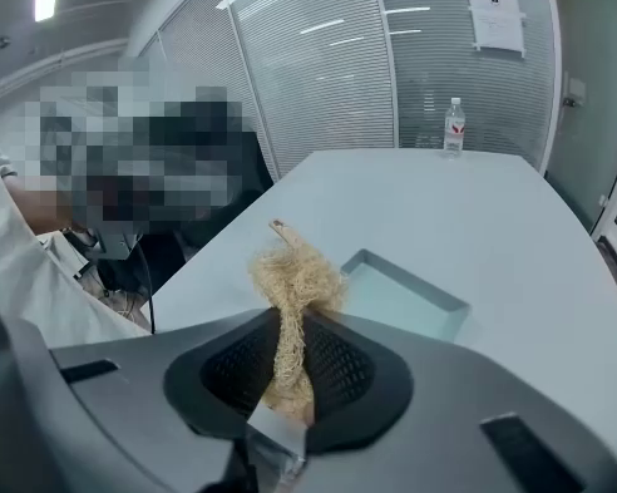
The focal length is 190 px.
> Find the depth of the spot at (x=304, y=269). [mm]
The distance from the camera to the spot at (x=304, y=269) comes out to 116 mm.
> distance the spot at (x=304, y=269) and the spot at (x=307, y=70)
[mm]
The distance of the spot at (x=304, y=269) from the spot at (x=307, y=70) is about 1412 mm.
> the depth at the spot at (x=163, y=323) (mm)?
In this image, the depth of the spot at (x=163, y=323) is roughly 239 mm.
